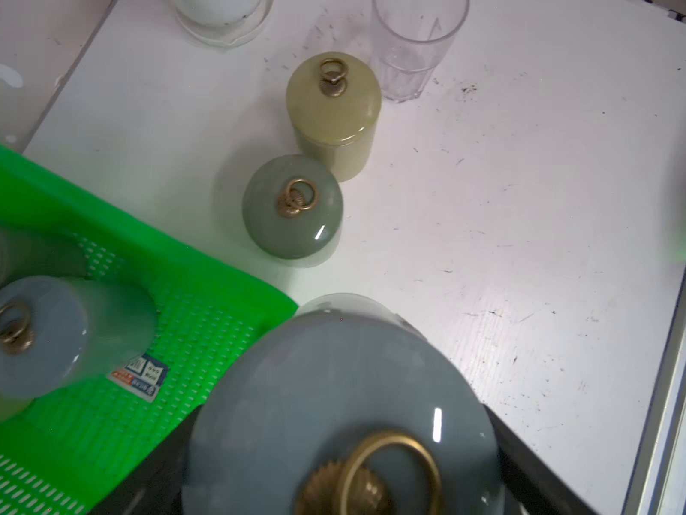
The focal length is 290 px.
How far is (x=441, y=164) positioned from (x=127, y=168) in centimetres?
34.8

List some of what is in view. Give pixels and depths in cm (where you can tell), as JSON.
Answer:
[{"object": "bright green basket", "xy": [46, 178], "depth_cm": 21.2}, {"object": "clear glass", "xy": [416, 44]}, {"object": "grey-blue tea canister", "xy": [335, 401], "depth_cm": 6.8}]

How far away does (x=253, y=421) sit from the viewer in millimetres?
67

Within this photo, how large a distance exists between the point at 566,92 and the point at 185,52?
1.462 feet

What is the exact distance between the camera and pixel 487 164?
320 mm

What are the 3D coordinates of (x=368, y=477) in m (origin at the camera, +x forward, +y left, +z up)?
(0.063, -0.005, -0.044)

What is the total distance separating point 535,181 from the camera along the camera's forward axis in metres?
0.32

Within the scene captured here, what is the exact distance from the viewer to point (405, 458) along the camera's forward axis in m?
0.07

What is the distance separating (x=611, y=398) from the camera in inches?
11.45

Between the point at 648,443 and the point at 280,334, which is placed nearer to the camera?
the point at 280,334

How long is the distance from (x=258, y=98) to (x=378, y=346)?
1.102ft

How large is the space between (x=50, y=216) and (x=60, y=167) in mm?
65

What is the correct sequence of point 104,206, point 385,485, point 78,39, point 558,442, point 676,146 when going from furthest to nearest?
point 78,39 → point 676,146 → point 558,442 → point 104,206 → point 385,485

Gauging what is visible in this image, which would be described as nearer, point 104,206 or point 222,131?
point 104,206

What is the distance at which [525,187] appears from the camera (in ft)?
1.04

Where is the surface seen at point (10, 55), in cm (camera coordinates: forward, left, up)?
(31.0, 36.5, 20.8)

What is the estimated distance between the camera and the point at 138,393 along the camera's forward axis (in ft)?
0.93

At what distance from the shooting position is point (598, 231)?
1.024ft
